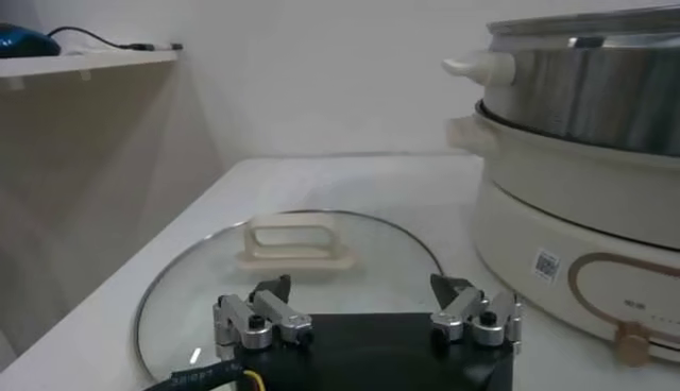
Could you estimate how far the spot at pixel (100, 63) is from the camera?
46.3 centimetres
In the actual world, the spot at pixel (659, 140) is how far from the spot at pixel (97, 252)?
100.7 centimetres
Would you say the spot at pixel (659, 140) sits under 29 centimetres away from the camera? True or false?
true
